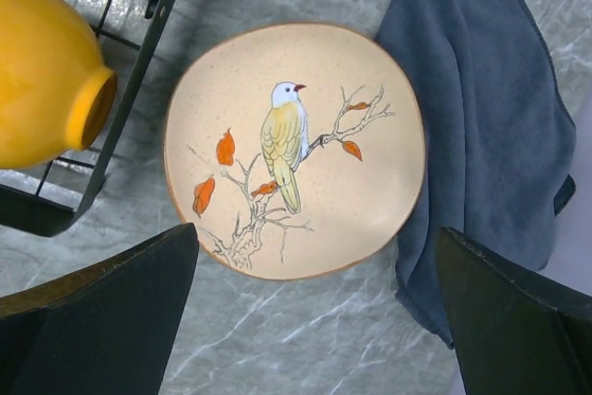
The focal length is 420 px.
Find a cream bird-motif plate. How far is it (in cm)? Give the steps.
Position in the image: (294, 154)
Endpoints: (166, 172), (421, 129)
Apparent size = sqrt((421 - 166)^2 + (172 - 129)^2) = 259 px
Physical size: about 19.6 cm
Distance = focal length * physical size / apparent size = 420 * 19.6 / 259 = 31.8 cm
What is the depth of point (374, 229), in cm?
34.7
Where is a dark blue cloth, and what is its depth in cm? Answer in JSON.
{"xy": [460, 31], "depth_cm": 33.6}
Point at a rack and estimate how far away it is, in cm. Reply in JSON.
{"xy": [27, 200], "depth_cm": 28.3}
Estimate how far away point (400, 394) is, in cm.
43.0
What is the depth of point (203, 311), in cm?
35.9
